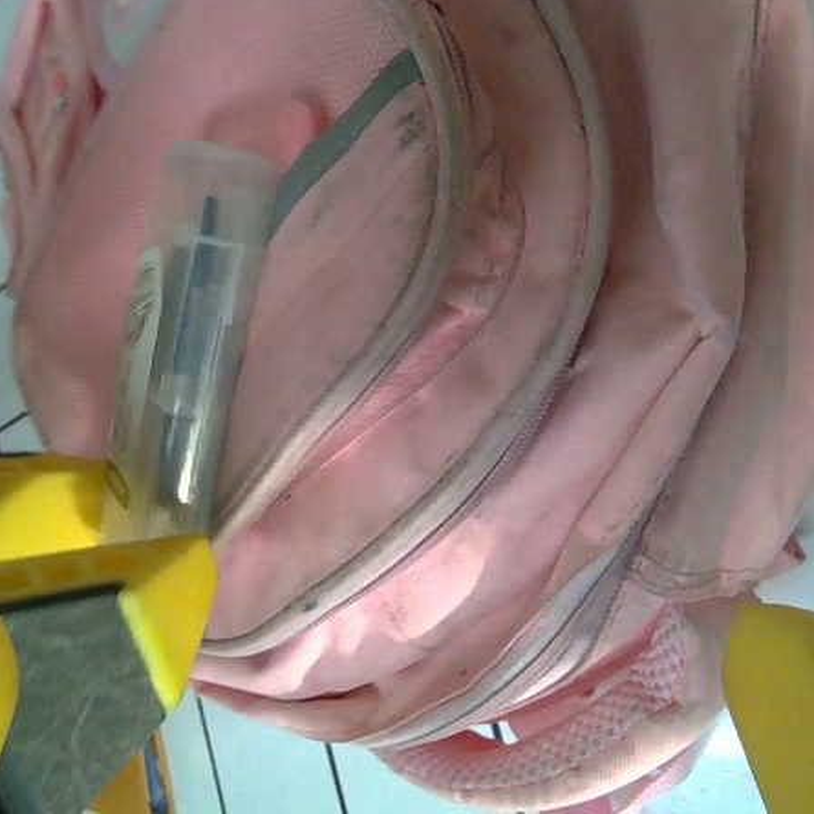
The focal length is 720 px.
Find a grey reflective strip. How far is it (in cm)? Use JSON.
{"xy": [399, 74], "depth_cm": 16.2}
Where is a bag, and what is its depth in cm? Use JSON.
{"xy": [555, 355], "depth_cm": 16.4}
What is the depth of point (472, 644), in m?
0.200
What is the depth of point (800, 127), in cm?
17.2
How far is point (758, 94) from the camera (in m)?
0.167
